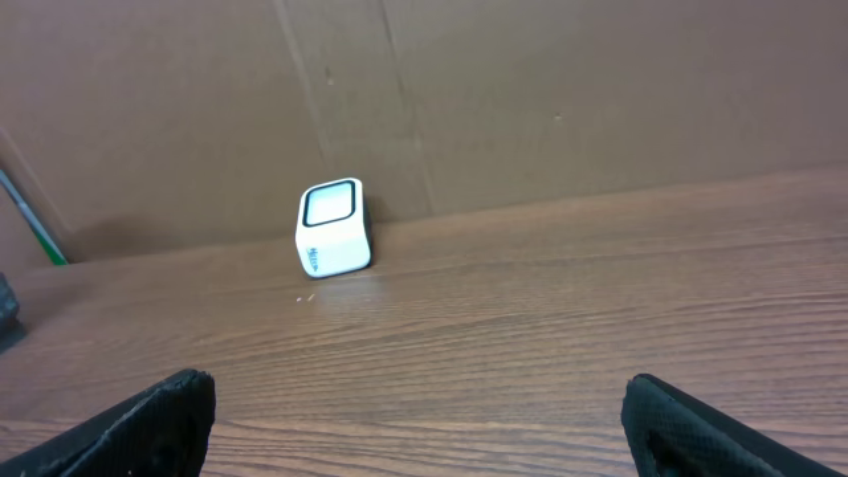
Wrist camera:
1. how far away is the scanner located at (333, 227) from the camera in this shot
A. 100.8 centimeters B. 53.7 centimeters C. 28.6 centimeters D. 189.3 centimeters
B
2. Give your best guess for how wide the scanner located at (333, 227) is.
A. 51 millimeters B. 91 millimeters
B
